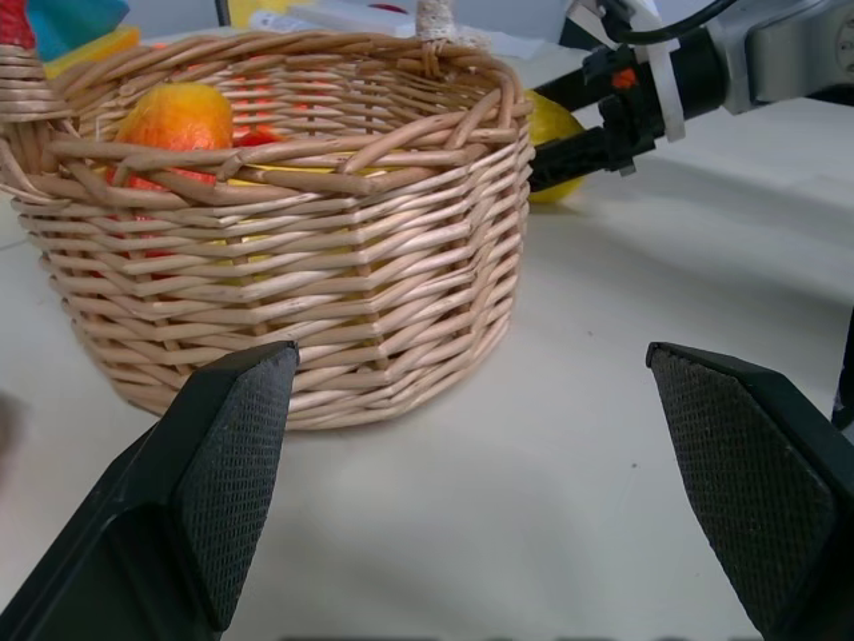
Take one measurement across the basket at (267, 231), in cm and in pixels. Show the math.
True size ≈ 16.7 cm
Edges: (26, 231), (523, 231)
Size in the image = 523 - 26 = 497 px
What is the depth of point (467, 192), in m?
0.166
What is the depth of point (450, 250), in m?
0.171
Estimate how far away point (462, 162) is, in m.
0.157
